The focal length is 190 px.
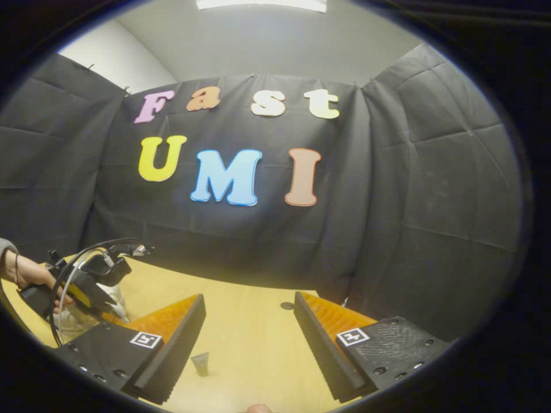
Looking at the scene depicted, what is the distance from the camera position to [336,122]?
870mm

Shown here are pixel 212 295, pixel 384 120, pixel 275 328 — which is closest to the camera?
pixel 275 328

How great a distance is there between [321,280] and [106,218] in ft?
4.303

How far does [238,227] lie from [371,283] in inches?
26.43

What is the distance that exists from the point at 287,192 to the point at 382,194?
44.9 centimetres

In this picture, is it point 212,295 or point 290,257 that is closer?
point 212,295

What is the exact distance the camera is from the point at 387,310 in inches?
20.11

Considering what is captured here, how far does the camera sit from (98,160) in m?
0.770

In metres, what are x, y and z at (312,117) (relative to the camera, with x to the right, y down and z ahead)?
(0.214, -0.537, 0.867)

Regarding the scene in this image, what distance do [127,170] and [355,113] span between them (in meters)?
1.408

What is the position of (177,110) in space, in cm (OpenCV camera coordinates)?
(-57.3, -68.6, 86.0)

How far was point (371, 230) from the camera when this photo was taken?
761 mm

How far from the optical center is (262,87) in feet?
2.904

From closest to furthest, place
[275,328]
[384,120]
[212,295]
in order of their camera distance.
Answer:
[275,328] → [212,295] → [384,120]

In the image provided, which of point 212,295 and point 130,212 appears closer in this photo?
point 212,295

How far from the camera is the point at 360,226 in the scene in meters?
0.810

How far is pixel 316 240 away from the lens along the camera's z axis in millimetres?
820

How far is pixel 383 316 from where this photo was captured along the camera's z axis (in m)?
0.509

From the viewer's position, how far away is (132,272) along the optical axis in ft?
1.771

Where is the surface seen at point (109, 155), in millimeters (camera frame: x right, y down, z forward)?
(-1080, -406, 790)

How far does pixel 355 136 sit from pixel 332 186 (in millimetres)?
348

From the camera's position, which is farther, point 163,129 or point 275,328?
point 163,129

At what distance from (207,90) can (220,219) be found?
3.019 ft
